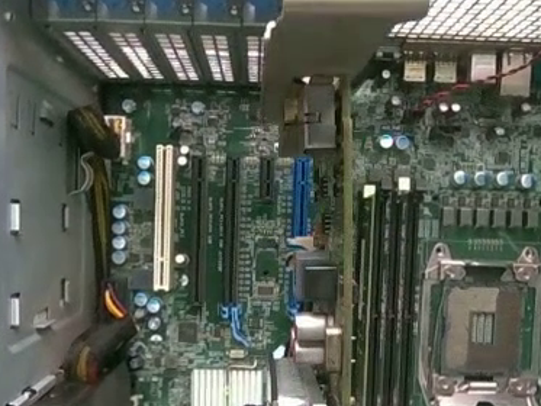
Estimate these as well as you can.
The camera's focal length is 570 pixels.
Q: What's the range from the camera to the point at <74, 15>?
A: Roughly 24.4 cm from the viewpoint.
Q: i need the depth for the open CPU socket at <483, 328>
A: Somewhere near 34.9 cm.
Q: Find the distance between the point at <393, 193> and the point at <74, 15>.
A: About 20.0 cm, straight-line.
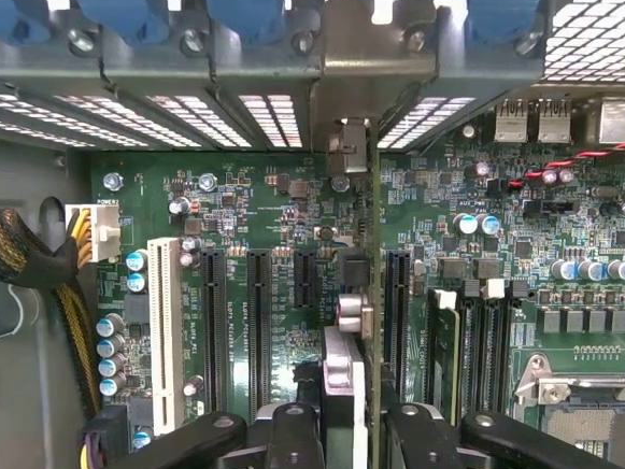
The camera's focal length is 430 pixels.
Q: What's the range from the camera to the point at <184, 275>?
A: Roughly 19.1 cm from the viewpoint.
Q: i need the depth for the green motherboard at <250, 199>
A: Somewhere near 18.9 cm.
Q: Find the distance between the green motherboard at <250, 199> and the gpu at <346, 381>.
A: About 9.6 cm, straight-line.
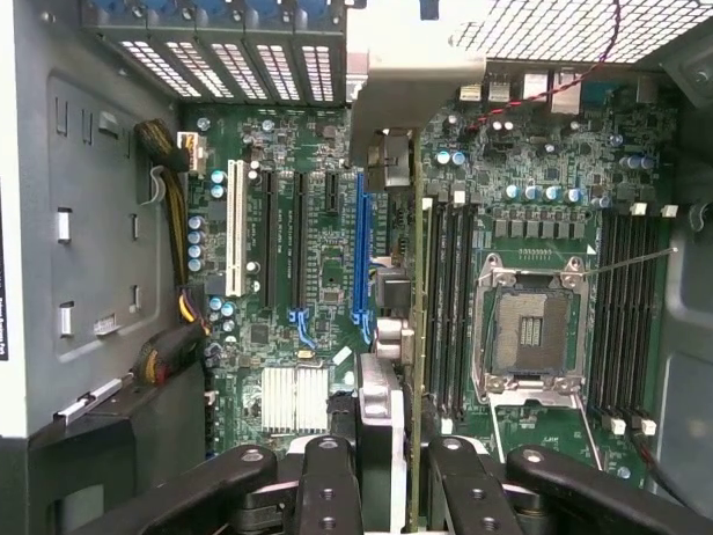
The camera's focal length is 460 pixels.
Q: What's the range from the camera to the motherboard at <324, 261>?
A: Roughly 30.2 cm from the viewpoint.
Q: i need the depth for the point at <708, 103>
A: Somewhere near 24.9 cm.
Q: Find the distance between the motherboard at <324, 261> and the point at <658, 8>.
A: About 21.3 cm, straight-line.
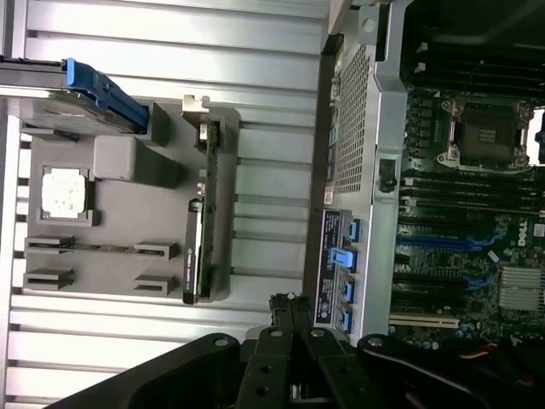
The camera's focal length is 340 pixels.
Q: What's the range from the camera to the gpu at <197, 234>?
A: Roughly 28.6 cm from the viewpoint.
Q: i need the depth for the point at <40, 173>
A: Somewhere near 34.4 cm.
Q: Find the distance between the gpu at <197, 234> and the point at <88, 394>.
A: About 21.4 cm, straight-line.
